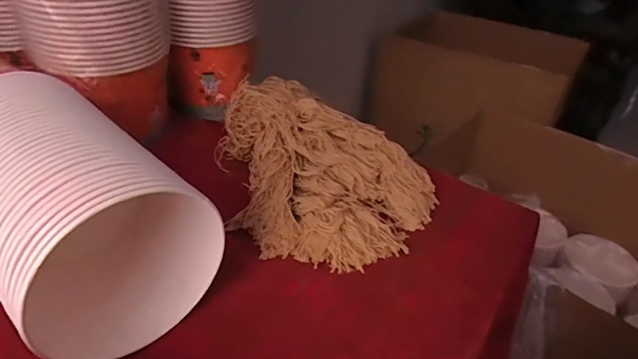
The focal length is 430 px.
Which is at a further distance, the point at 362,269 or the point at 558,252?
the point at 558,252

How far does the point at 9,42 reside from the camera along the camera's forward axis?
58.6cm

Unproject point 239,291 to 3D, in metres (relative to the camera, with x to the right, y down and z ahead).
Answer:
(-0.083, 0.118, 0.452)

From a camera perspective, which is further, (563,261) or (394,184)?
(563,261)

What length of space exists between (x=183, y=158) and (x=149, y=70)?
133 millimetres

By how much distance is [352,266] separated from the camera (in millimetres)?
474

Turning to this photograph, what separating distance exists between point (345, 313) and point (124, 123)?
0.413m

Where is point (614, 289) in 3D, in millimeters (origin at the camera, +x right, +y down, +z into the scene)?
(631, 235, 920)

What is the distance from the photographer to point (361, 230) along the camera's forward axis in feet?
1.629

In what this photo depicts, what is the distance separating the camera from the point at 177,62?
66.9 centimetres

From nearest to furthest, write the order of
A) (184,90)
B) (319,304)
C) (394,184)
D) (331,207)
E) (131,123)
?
(319,304), (331,207), (394,184), (131,123), (184,90)

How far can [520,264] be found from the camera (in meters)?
0.546

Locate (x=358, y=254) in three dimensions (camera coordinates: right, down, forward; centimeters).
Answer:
(4.4, 8.3, 47.9)

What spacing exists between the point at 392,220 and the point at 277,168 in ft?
0.515

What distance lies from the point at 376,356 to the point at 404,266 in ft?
0.361

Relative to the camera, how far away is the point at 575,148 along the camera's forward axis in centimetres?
102.3

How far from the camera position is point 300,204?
51.3 cm

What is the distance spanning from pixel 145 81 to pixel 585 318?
0.717m

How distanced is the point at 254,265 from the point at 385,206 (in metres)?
0.186

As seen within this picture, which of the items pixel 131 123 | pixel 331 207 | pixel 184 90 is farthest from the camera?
pixel 184 90

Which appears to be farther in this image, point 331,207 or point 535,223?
point 535,223

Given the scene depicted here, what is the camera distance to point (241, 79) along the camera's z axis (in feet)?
2.323

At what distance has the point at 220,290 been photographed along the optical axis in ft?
1.480
